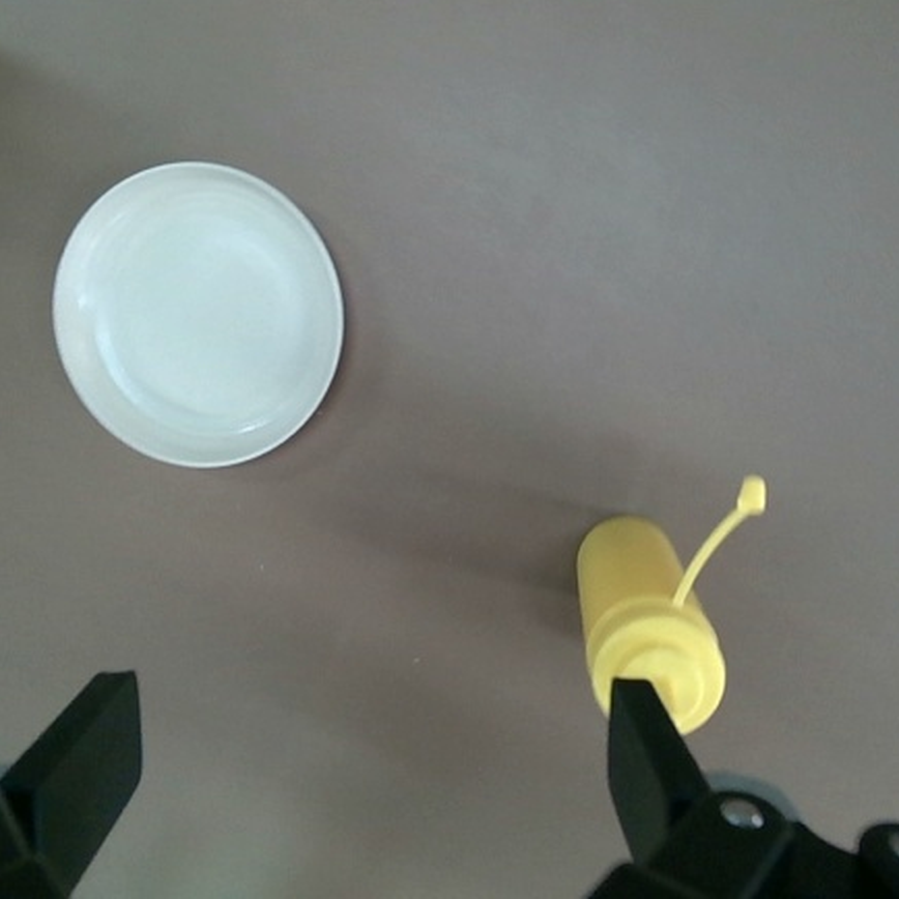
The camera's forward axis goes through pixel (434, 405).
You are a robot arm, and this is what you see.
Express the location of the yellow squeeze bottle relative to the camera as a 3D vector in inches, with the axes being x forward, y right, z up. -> 14.8, 3.9, -4.0
